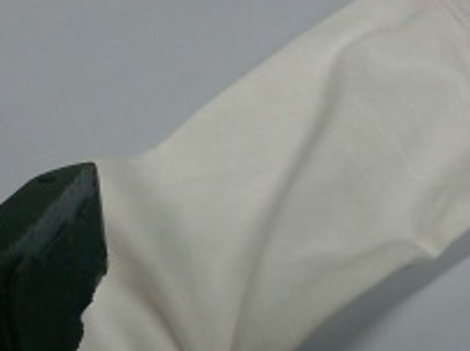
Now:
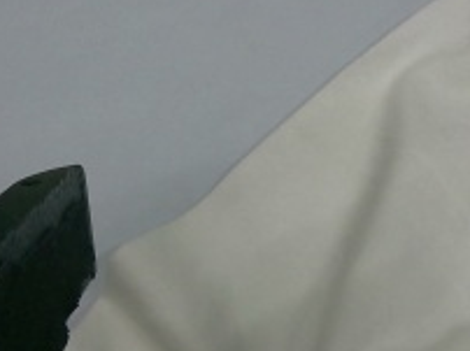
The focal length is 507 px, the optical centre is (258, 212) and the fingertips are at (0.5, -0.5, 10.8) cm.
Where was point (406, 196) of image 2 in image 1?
[345, 137]
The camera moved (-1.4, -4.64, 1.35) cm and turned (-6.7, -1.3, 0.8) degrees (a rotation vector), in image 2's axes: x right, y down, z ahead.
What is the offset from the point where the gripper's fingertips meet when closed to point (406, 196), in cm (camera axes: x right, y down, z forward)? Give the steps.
In image 1: (345, 137)
Lens distortion: small
Corrected for the turn = (345, 137) rotated by (6.7, 1.3, -0.8) degrees = (358, 73)
Disparity in y = 73 - 196 = -123 px
Pixels from centre = 73 - 212 = -139 px
Depth = (focal length * move down - pixels from centre * move ahead) / disparity = (507 * (-4.64) - (-139) * 1.35) / (-123) = (-2352.48 - (-187.65)) / (-123) = -2164.83 / (-123) = 17.6 cm
Right of the camera = (x - centre x) * depth / focal length = (406 - 258) * 17.6 / 507 = 5.1 cm
Down from the camera = (y - centre y) * depth / focal length = (196 - 212) * 17.6 / 507 = -0.6 cm
Offset = (right, down, depth) - fingertips = (5.1, -0.6, 17.6) - (0.5, -0.5, 10.8) = (4.6, -0.1, 6.8) cm
Between the fingers? no
